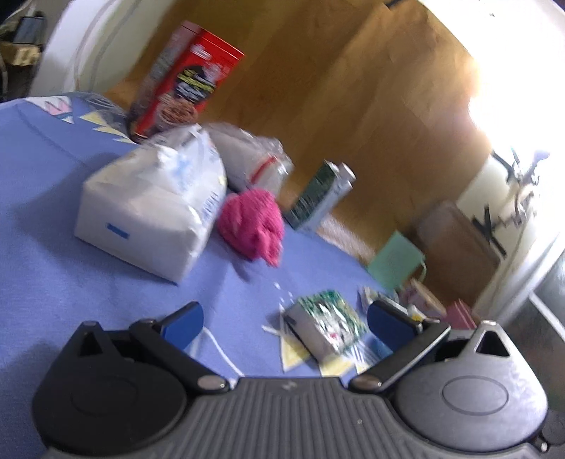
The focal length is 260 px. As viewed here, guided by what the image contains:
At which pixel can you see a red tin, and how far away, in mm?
(184, 81), 281 mm

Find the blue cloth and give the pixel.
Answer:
(53,212)

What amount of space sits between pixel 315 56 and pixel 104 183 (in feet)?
1.41

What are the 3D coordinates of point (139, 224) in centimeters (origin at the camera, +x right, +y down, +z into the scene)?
(-8.6, -1.0, 13.3)

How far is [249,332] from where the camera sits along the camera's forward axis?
0.568 ft

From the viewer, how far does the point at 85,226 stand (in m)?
0.13

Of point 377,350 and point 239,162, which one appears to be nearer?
point 377,350

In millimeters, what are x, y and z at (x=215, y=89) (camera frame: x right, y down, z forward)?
(-106, -219, 321)

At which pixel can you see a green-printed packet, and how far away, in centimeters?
[327,323], 20.5 centimeters

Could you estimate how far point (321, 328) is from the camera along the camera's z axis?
0.642 ft

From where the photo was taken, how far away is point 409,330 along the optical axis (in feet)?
0.33

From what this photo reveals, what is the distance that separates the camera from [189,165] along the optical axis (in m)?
0.17

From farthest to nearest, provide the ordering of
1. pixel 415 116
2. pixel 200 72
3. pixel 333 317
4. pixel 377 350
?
pixel 415 116 > pixel 200 72 > pixel 377 350 > pixel 333 317

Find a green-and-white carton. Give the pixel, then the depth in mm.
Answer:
(318,195), 405 mm

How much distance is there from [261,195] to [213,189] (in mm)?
55

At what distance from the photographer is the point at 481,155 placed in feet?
1.53

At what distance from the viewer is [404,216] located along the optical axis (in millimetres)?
537

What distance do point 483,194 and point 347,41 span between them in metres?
0.47

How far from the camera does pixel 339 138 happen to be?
463 millimetres

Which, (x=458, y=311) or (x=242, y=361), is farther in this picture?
(x=458, y=311)

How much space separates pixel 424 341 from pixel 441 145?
0.53 meters

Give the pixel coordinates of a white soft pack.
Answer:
[151, 208]
